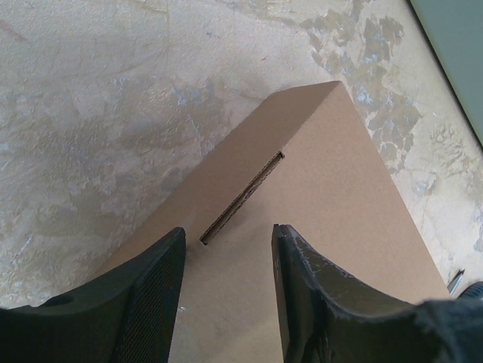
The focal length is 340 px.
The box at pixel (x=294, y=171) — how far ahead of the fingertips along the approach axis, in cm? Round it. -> 4 cm.
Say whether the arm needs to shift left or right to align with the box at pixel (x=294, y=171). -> For the box at pixel (x=294, y=171), it's right.
